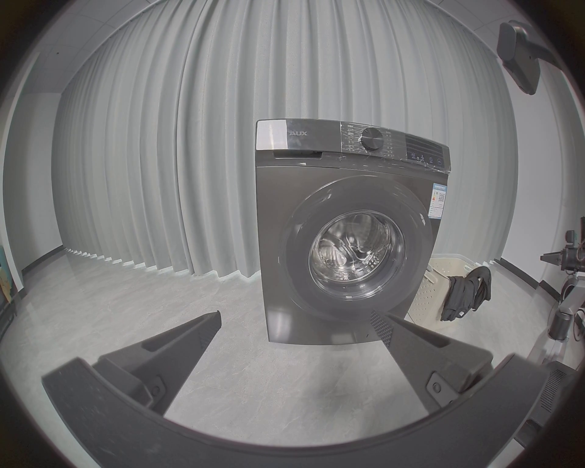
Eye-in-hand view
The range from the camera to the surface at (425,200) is 15 in.
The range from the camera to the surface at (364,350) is 23 in.
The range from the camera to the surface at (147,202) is 36 in.
